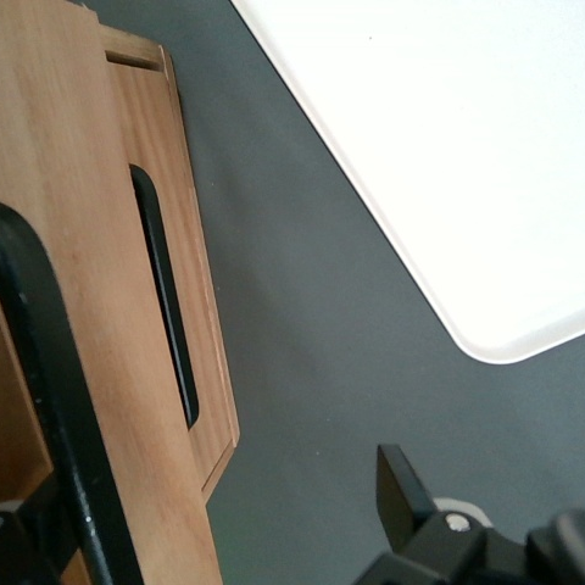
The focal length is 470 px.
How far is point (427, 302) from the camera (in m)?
0.356
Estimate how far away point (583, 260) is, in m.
0.314
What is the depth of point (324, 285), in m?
0.376
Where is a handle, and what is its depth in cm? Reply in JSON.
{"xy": [150, 210], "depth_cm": 25.3}
